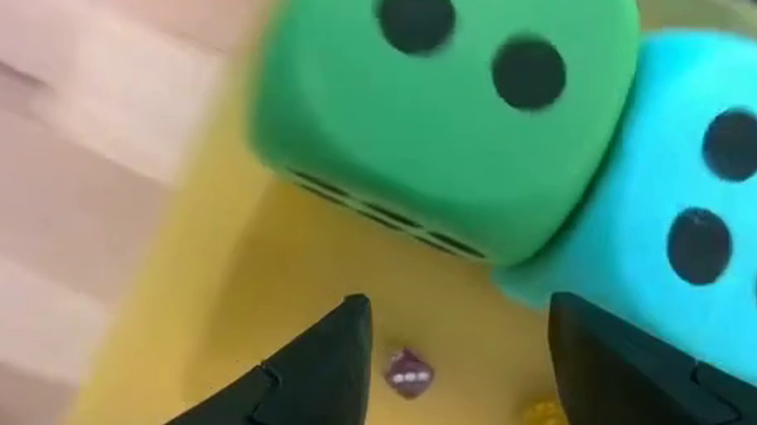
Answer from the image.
As pictured, is the tiny purple die located at (x=408, y=376) to the left or the right of the gripper fingers?
Answer: left
Is the yellow bin located at (x=260, y=258) a place that the green die located at (x=448, y=62) reaches by moving closer to the camera or farther from the camera?
Answer: farther
Would a person carrying the tiny purple die located at (x=408, y=376) over to the yellow bin located at (x=260, y=258) have to move it toward the right or the left side of the photo?
Answer: left
To get to the green die located at (x=448, y=62) in this view, which way must the yellow bin located at (x=260, y=258) slide, left or right?
Answer: right
Toward the green die located at (x=448, y=62) in the image: is the tiny purple die located at (x=408, y=376) moved up or down?
Answer: up
